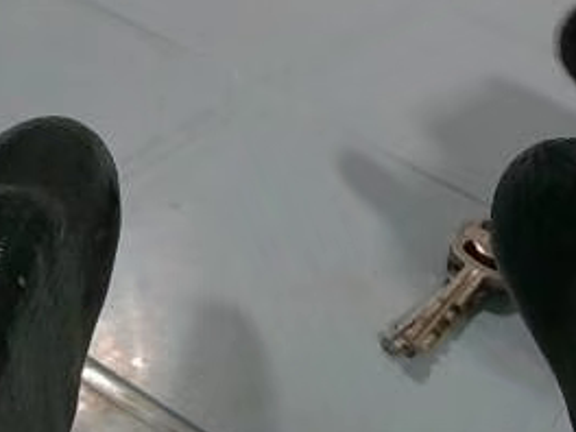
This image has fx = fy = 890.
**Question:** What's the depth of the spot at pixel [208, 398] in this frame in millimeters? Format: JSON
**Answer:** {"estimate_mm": 167}

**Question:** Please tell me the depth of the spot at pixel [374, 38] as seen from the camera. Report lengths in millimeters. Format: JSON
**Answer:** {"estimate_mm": 294}

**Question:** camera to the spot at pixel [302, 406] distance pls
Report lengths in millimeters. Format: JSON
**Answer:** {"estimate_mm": 171}

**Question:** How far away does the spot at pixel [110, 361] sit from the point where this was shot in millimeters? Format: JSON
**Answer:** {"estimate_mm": 167}

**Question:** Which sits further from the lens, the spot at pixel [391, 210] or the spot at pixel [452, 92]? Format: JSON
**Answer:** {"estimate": "spot at pixel [452, 92]"}

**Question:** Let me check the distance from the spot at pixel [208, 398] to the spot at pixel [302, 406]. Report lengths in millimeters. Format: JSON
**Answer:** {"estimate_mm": 18}

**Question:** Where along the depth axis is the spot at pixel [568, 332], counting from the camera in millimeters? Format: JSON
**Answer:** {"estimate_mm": 94}

